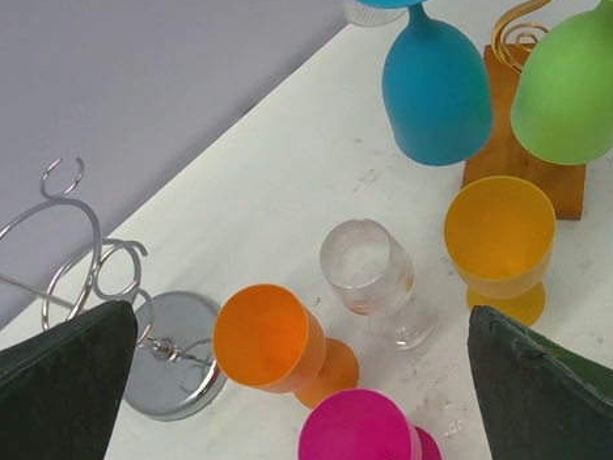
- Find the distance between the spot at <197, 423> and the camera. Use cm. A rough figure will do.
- roughly 61 cm
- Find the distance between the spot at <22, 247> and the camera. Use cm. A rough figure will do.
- roughly 71 cm
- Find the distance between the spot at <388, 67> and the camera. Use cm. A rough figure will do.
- roughly 40 cm
